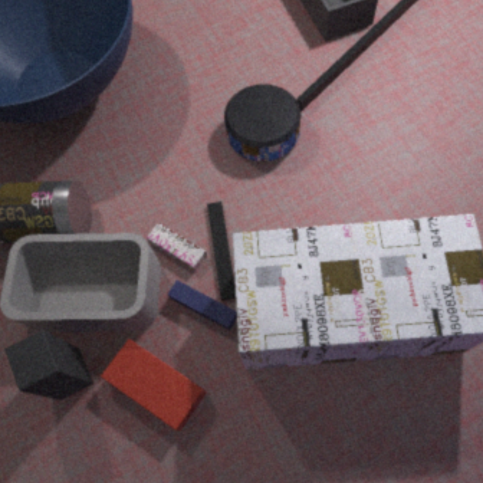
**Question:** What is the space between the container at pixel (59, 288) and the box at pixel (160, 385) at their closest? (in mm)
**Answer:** 12

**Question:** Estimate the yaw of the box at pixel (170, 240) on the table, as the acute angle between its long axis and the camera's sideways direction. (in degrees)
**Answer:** 35

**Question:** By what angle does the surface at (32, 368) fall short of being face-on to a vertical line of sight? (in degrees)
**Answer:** 0

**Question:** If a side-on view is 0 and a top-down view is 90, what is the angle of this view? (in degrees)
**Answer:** 65

